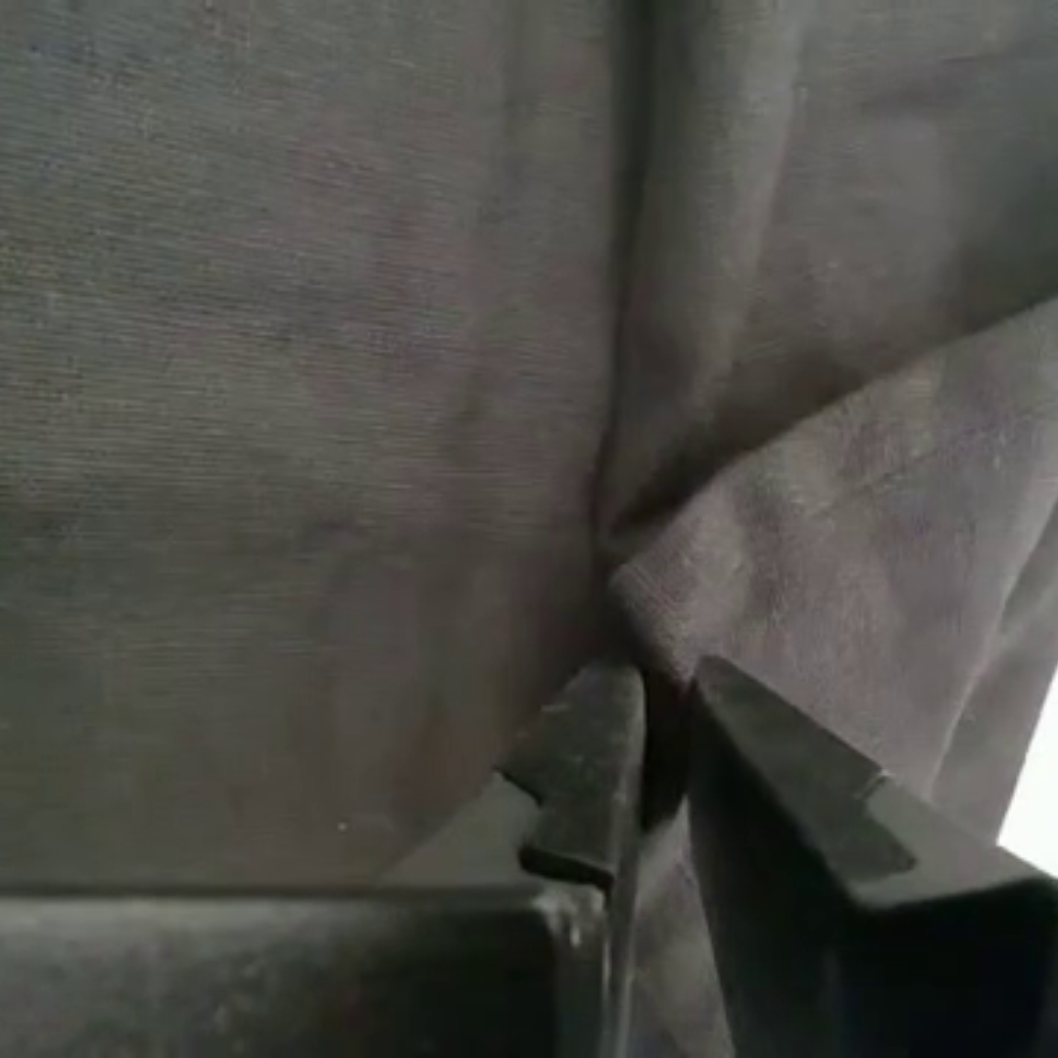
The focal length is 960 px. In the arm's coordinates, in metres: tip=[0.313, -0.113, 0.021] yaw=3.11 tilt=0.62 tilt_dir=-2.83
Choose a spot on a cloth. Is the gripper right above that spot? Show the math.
Cloth: at (271, 365)
Going straight down, the gripper lands at: (568, 656)
Offset right in the picture ~ -0.037 m
Offset up in the picture ~ 0.037 m
Picture right, in the arm's axes = (cos(yaw), sin(yaw)) = (cos(3.11), sin(3.11)) = (-1.000, 0.032)
Picture up, in the arm's axes = (-sin(yaw), cos(yaw)) = (-0.032, -1.000)
Move = offset right * picture right + offset up * picture up = -0.037 * (-1.000, 0.032) + 0.037 * (-0.032, -1.000) = (0.036, -0.038) m
Target = tip + move = (0.313, -0.113) + (0.036, -0.038) = (0.349, -0.151) m
Length of the move = sqrt(0.036**2 + (-0.038)**2) = 0.052 m
Lined up (within 0.02 m)? 0.052 >= 0.02, so no
